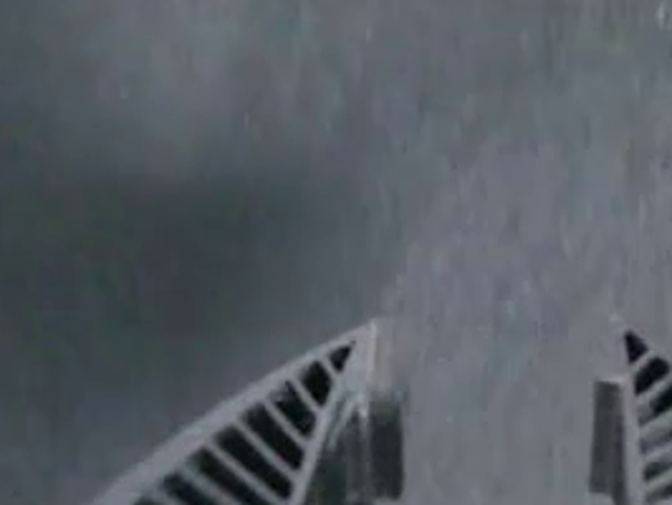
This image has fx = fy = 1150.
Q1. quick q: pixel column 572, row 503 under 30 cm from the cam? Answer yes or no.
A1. yes

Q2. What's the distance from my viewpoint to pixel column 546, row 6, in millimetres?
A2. 212

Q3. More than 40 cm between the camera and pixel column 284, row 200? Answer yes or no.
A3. no

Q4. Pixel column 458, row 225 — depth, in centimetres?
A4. 20.8

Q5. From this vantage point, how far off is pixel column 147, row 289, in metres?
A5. 0.219

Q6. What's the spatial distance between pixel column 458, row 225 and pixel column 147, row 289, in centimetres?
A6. 5.9

